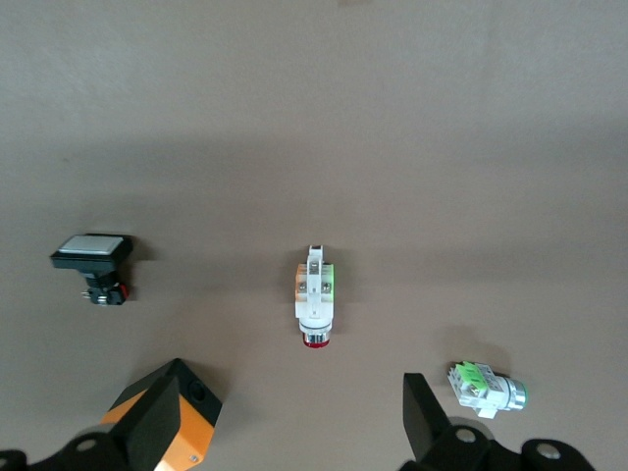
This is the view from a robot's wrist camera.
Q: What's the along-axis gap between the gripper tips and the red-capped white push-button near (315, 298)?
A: Approx. 13.1 cm.
